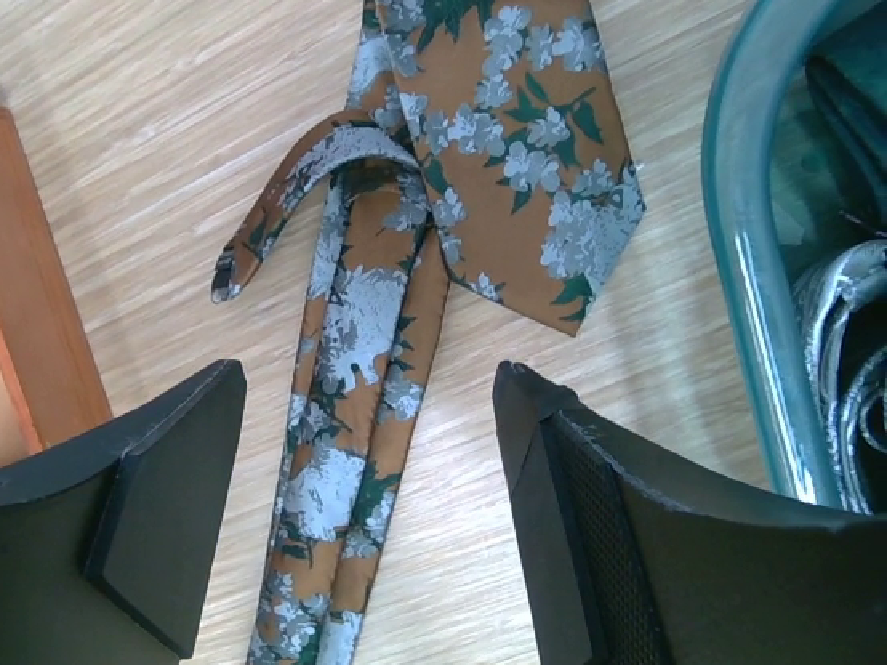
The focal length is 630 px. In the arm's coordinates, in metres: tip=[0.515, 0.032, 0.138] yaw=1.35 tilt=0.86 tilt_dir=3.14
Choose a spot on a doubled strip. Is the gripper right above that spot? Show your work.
Doubled strip: pixel (361, 399)
Where the gripper would land: (431, 335)
Error right in the image ≈ -0.028 m
Error up in the image ≈ -0.027 m
Image right, in the arm's axes = (cos(yaw), sin(yaw)) = (cos(1.35), sin(1.35)) = (0.219, 0.976)
Image up, in the arm's axes = (-sin(yaw), cos(yaw)) = (-0.976, 0.219)
Move = error right * image right + error up * image up = -0.028 * (0.219, 0.976) + (-0.027) * (-0.976, 0.219) = (0.020, -0.033) m
New position = tip + move = (0.515, 0.032) + (0.020, -0.033) = (0.535, -0.001) m
Length of the move = sqrt(0.020^2 + (-0.033)^2) = 0.039 m
Lined up (within 0.02 m)? 0.039 >= 0.02, so no
